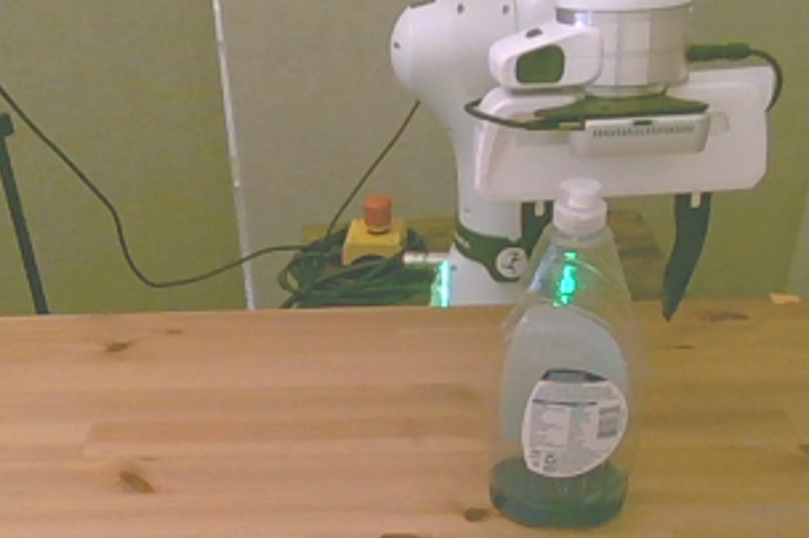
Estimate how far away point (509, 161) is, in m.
0.709
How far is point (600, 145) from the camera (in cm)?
70.3
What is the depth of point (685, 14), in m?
0.652
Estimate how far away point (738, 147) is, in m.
0.701
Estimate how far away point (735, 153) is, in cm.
70.3
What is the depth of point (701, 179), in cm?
71.1
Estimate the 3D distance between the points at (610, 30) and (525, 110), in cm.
7.2
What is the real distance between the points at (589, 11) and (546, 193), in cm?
12.2
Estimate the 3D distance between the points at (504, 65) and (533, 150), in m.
0.062
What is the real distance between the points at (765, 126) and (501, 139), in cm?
17.4
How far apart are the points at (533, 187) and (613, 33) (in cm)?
11.4
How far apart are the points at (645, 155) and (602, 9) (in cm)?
10.7
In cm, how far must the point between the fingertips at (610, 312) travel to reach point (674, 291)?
4.8
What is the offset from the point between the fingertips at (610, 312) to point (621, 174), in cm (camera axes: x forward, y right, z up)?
-6.6, -0.9, 8.9
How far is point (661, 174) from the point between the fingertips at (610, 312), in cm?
11.3
